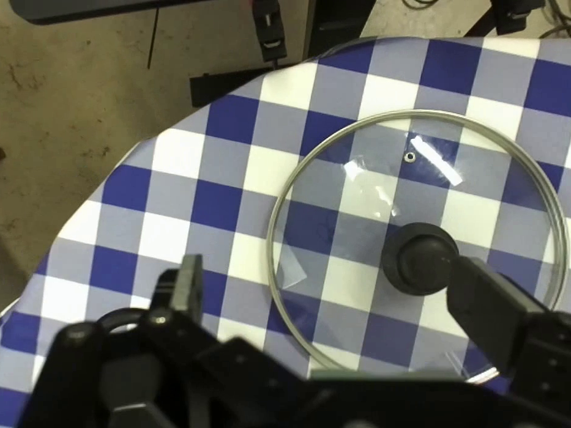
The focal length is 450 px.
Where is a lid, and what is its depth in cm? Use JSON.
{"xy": [417, 191], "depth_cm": 40.0}
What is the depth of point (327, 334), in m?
0.416
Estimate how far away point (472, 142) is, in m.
0.389
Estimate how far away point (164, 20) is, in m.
1.171
